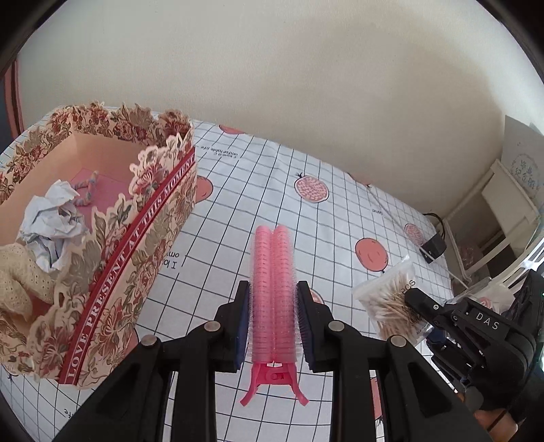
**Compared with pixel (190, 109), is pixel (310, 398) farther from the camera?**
no

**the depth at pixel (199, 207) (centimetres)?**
approximately 25.6 centimetres

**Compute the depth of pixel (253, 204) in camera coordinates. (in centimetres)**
approximately 28.7 centimetres

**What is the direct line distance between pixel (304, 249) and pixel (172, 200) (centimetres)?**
approximately 17.1 centimetres

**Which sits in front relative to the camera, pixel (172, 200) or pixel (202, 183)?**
pixel (172, 200)

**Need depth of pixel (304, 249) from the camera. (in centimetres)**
approximately 26.8 centimetres

